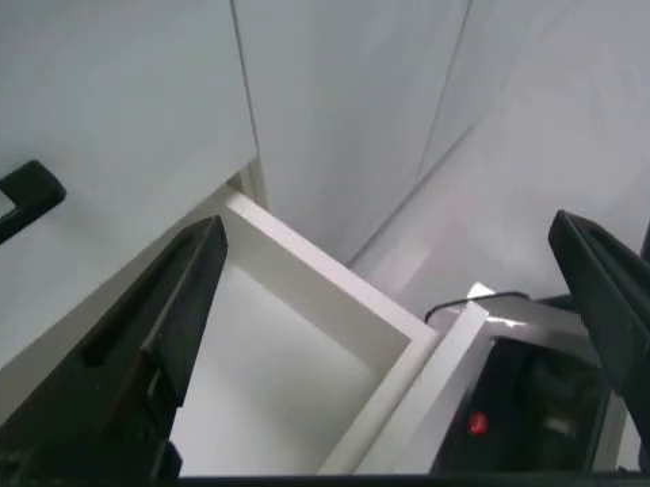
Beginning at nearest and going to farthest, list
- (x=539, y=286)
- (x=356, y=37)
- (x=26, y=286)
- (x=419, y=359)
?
(x=26, y=286) → (x=419, y=359) → (x=356, y=37) → (x=539, y=286)

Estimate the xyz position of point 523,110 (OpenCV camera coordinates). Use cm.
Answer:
(56.8, -38.3, 121.6)

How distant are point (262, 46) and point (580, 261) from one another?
268 millimetres

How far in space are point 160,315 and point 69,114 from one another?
0.178 m

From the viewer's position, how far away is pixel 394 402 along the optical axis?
0.306m

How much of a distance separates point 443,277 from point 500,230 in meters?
0.208

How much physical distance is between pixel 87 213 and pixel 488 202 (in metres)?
0.962

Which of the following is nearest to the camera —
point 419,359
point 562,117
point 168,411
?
point 168,411

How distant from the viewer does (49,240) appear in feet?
0.821

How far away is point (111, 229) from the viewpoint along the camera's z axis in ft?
0.937

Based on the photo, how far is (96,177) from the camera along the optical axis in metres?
0.253

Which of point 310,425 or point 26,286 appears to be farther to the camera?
point 310,425

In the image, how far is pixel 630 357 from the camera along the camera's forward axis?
86 millimetres

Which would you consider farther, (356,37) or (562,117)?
(562,117)

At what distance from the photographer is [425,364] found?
1.027 ft

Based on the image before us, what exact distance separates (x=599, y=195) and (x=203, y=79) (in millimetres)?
1124

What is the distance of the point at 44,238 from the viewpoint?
247mm

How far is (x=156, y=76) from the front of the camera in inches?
9.73

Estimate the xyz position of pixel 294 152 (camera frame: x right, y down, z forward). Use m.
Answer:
(-0.030, -0.089, 0.433)

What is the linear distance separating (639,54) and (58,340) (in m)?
1.702

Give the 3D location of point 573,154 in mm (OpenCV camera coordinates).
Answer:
(676, -242, 1142)

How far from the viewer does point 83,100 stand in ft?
0.723
